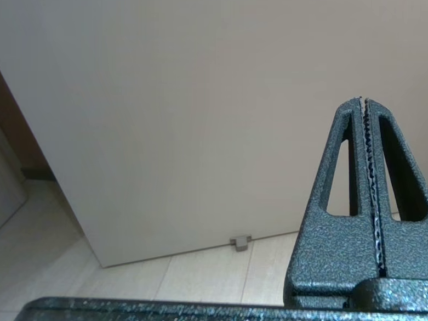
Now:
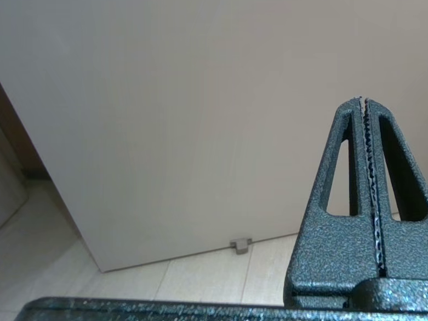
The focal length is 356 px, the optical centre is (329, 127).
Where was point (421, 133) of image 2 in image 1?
[421, 133]
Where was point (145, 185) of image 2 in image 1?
[146, 184]
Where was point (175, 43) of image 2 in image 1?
[175, 42]
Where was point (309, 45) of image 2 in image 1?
[309, 44]
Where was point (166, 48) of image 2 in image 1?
[167, 47]
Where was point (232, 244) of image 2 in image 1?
[232, 241]
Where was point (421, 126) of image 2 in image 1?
[421, 126]
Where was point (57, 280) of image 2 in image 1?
[57, 278]
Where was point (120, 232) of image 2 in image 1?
[121, 230]
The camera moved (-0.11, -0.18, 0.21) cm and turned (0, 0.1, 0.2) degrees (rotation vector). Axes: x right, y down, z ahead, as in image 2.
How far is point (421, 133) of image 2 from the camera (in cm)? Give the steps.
In image 1: (421, 133)
Lens distortion: small
Corrected for the turn = (421, 133) rotated by (0, -0.1, -0.2) degrees = (420, 133)
Parallax in x = 420 - 421 = -1 px, too small to triangulate
Depth ≈ 82.8 cm
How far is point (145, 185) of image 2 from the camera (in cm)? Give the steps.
In image 1: (146, 184)
Lens distortion: small
Corrected for the turn = (146, 184) rotated by (0, -0.1, -0.2) degrees = (145, 185)
Parallax in x = 145 - 145 = 0 px, too small to triangulate
Depth ≈ 71.4 cm
